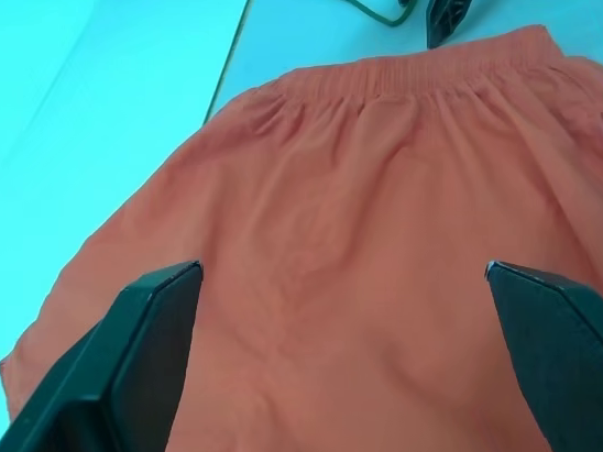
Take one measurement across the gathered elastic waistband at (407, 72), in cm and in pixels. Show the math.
Real span: about 18.3 cm
Edges: (291, 94), (557, 45)
Span in the image = sqrt((557 - 291)^2 + (94 - 45)^2) = 270 px
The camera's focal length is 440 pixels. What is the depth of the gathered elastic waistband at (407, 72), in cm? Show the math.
Distance from the camera = focal length * real span / span in the image = 440 * 18.3 / 270 = 29.8 cm
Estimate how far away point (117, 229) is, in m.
0.367
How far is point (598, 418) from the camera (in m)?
0.068
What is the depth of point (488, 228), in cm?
21.6
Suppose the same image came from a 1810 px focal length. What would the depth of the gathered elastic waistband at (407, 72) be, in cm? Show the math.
Distance from the camera = focal length * real span / span in the image = 1810 * 18.3 / 270 = 122.7 cm
